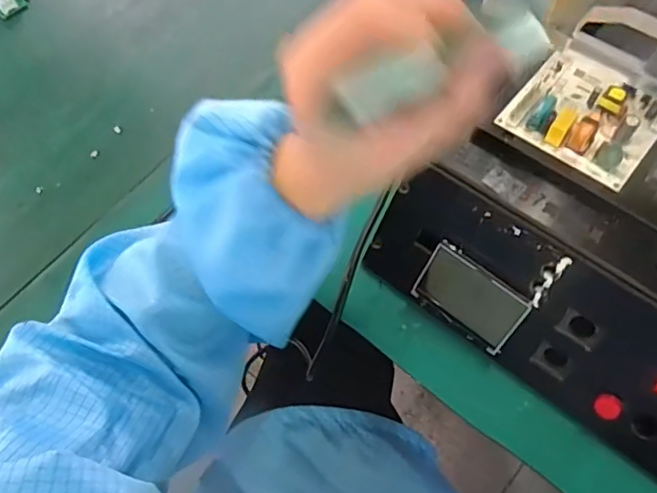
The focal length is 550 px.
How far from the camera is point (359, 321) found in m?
0.414

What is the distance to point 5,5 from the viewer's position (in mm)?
595

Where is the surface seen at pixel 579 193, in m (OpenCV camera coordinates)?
(0.159, -0.033, 0.355)

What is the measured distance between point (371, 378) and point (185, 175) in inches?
18.56

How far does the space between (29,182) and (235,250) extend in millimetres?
306

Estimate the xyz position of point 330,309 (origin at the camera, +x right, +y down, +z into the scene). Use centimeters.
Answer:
(0.2, 4.8, 41.6)

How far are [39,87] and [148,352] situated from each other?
0.353m

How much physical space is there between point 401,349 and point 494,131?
0.167 m

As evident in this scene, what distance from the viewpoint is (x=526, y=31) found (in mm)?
222

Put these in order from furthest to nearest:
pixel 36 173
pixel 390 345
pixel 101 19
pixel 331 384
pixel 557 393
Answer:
pixel 331 384 → pixel 101 19 → pixel 36 173 → pixel 390 345 → pixel 557 393

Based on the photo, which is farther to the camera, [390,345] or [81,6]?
[81,6]

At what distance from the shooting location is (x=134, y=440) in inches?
11.24

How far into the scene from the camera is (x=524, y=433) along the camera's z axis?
14.98 inches

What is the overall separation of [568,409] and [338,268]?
18.3 centimetres

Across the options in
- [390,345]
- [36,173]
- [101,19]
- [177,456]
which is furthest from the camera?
[101,19]

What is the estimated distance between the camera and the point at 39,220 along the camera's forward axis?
18.91 inches

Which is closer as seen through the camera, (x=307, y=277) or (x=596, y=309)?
(x=307, y=277)

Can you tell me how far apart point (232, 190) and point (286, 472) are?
0.343 m

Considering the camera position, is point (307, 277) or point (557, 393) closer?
point (307, 277)

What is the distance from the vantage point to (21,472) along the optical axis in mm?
214

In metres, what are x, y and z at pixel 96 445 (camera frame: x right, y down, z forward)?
(-0.114, 0.097, 0.266)

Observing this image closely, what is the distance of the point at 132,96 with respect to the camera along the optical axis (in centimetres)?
53.5

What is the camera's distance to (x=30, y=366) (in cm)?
28.5
